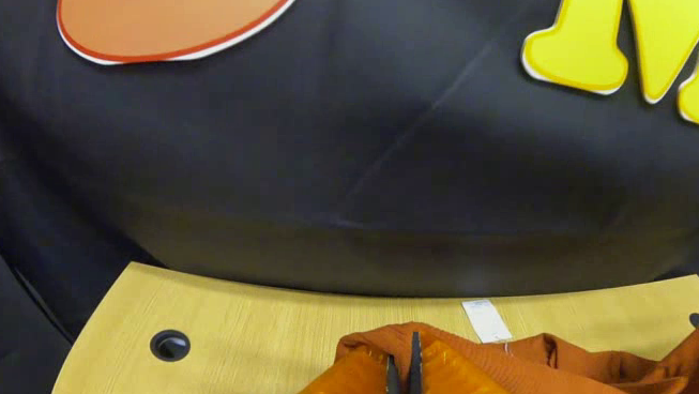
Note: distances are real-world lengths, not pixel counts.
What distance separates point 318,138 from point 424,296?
292 millimetres

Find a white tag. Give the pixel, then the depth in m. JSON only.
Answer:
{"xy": [486, 320], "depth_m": 0.425}

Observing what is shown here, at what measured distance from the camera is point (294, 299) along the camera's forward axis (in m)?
0.452

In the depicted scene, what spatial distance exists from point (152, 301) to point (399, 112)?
1.433ft

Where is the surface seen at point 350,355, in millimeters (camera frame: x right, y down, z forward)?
(-2, 68, 117)

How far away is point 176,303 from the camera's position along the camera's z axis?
420 mm

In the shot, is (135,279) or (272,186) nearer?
(272,186)

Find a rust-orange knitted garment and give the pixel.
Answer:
[586,384]

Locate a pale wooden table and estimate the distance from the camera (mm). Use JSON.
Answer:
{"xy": [232, 336], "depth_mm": 385}

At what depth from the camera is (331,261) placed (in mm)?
387

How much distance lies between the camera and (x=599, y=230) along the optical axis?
0.333m

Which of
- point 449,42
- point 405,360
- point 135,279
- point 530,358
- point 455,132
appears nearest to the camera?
point 405,360

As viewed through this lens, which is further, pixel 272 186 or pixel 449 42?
pixel 272 186

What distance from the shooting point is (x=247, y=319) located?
41.4 centimetres

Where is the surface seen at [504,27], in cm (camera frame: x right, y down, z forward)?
(12.1, -16.1, 22.9)

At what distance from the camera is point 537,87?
24.8 centimetres

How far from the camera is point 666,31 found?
189 millimetres

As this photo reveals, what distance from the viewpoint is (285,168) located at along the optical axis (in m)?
0.302

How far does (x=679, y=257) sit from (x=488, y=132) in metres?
0.517

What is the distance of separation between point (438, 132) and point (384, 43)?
0.096 meters
